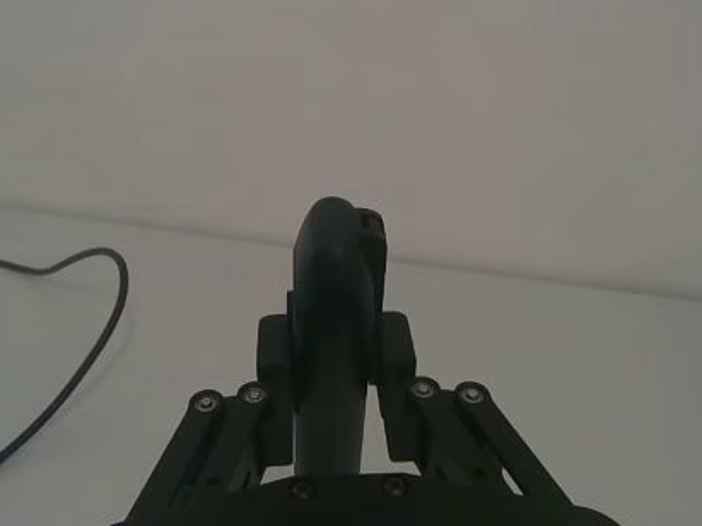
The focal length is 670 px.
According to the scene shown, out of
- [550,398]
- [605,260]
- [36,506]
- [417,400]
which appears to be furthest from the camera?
[605,260]

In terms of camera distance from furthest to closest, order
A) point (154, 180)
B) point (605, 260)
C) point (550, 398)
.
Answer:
point (154, 180)
point (605, 260)
point (550, 398)

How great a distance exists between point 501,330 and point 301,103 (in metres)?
0.21

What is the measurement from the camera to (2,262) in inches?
18.95

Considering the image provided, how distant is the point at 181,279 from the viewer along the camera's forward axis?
47.9 centimetres

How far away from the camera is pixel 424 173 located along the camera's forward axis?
1.608 feet

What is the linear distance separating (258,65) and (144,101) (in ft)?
0.33

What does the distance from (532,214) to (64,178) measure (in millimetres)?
381

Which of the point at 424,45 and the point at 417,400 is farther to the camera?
the point at 424,45

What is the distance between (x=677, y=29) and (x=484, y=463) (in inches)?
14.62

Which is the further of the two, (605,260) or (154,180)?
(154,180)

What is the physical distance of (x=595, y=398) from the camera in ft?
1.31

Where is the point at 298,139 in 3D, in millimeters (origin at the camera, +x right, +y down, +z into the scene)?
(-40, -93, 494)

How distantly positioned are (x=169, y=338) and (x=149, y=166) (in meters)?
0.17

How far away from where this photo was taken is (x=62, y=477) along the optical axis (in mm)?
331

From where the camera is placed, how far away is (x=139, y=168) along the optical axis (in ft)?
1.75

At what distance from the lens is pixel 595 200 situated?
47.7 centimetres

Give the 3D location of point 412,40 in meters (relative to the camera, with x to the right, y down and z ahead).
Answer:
(0.041, -0.149, 0.441)

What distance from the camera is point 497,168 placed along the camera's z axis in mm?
478

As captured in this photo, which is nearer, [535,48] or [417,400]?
[417,400]

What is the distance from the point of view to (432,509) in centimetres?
11.3

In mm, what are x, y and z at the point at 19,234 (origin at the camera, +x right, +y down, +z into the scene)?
(-267, -23, 524)

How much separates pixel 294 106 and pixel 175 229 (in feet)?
0.49
